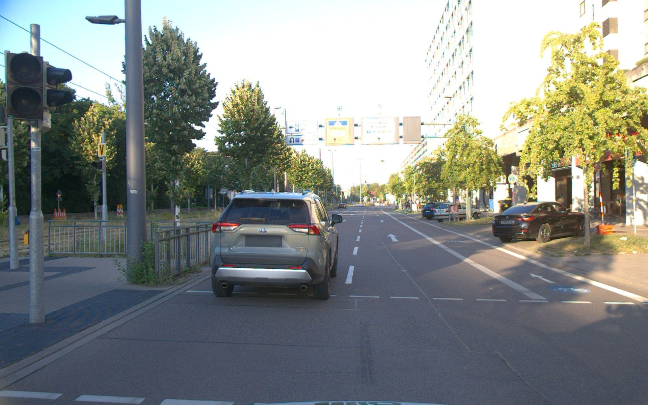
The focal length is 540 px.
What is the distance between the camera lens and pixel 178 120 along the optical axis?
16.4 m

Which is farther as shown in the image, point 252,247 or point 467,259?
point 467,259

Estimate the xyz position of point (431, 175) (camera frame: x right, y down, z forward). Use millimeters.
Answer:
(9847, -2155, 52587)

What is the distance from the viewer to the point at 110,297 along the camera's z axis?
9.07 m

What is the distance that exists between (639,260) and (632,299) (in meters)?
5.83

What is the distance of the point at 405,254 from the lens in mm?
17459

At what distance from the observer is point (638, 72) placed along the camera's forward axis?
22.8 meters

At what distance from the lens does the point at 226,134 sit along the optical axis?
2756 centimetres

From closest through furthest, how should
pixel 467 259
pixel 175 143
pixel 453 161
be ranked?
pixel 467 259, pixel 175 143, pixel 453 161

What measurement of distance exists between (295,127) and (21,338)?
34.7 m

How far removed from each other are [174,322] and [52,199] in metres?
55.7

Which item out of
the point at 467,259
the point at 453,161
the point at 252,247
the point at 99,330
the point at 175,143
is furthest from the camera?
the point at 453,161

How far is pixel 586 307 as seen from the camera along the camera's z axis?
8.72 meters

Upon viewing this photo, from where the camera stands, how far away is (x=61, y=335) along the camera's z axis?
646 cm

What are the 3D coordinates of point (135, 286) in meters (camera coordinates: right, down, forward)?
(-3.50, 1.50, 9.81)

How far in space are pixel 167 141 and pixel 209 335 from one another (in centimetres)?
1152

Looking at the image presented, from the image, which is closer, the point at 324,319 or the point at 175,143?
the point at 324,319

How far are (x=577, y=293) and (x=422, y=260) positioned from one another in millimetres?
5959

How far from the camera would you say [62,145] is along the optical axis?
51.8 m

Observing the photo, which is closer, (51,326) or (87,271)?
(51,326)

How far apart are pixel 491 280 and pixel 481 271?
62.1 inches

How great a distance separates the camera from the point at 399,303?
28.9 ft

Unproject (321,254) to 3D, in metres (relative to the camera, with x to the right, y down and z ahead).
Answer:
(-0.12, 0.73, 7.62)
